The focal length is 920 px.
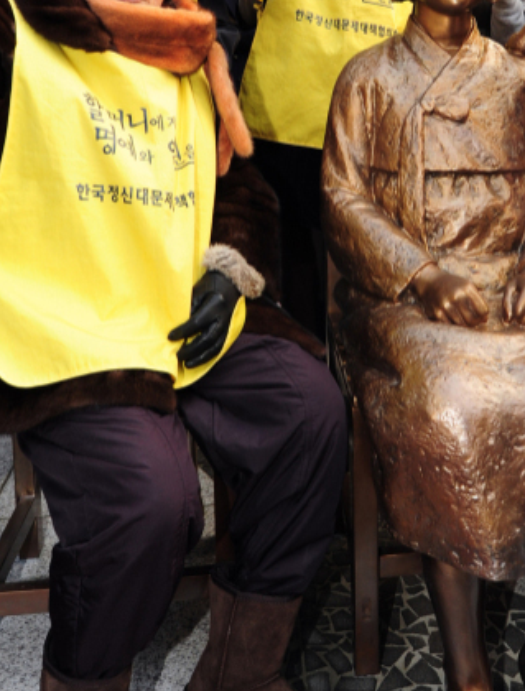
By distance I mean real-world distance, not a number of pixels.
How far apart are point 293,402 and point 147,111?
0.74 metres

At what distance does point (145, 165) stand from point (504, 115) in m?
0.90

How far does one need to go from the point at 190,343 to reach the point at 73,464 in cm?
36

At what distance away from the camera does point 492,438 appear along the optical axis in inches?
75.3

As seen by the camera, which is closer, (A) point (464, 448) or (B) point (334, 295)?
(A) point (464, 448)

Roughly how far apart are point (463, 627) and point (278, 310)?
0.85 metres

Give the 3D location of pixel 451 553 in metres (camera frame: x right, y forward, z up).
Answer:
(0.40, 1.99, -0.43)

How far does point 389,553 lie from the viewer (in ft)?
8.04

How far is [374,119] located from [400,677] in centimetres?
141

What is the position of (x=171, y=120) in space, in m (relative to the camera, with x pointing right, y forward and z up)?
(-0.21, 2.11, 0.52)

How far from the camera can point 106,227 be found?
2037 mm

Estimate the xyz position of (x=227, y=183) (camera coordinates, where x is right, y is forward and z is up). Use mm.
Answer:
(-88, 2332, 414)

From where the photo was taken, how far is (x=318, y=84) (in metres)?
2.73

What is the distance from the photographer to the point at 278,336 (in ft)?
7.46

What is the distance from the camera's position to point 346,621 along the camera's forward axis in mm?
2705

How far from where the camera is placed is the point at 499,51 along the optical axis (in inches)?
88.8

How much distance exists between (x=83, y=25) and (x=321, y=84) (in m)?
0.97

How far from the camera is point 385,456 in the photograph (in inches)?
81.9

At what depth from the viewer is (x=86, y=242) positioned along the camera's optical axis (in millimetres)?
2018

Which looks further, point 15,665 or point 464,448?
point 15,665
